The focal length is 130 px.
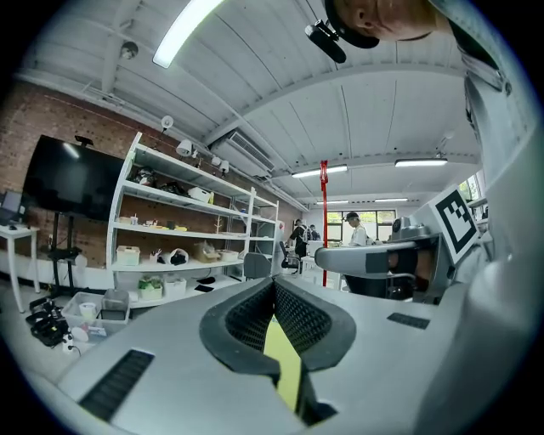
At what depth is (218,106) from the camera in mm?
1577

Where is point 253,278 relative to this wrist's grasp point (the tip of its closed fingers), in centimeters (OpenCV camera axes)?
(-28.9, 95.0, 180.5)

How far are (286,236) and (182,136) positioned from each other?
491.9 centimetres

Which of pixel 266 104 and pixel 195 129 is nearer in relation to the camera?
pixel 266 104

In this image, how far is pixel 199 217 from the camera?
2.242 meters

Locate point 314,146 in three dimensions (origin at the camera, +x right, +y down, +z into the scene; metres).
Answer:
(0.897, -1.451, 2.441)

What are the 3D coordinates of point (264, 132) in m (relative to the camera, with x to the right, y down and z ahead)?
(-0.125, -1.564, 2.187)

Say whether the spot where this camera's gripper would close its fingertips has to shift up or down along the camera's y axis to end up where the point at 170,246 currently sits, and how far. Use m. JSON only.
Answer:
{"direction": "down", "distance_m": 0.463}

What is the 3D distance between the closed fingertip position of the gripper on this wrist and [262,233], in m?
3.464

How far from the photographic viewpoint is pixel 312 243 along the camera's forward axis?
6.919ft

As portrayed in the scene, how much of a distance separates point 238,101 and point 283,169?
223.6 centimetres

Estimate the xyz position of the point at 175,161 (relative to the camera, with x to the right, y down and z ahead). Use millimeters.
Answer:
(-1187, -666, 1309)

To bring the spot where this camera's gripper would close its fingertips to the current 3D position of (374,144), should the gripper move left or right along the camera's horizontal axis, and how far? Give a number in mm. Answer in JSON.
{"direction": "right", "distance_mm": 2068}

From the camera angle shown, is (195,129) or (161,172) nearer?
(161,172)

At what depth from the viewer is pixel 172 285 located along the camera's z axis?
1.246 m

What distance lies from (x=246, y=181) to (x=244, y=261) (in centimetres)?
219.6

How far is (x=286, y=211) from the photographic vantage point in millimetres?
5422

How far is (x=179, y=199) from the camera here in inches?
54.70

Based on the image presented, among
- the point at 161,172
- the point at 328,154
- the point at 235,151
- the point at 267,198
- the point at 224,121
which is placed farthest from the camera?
the point at 267,198

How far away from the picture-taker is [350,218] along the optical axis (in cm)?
197.3

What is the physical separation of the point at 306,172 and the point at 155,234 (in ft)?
10.330

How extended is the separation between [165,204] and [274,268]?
2957 millimetres

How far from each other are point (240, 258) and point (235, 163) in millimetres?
2065

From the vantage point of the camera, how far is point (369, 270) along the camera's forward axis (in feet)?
0.362

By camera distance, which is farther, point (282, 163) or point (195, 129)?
point (282, 163)

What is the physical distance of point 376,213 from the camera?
5.359 m

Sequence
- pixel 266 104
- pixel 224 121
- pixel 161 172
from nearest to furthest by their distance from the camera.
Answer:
pixel 266 104 < pixel 161 172 < pixel 224 121
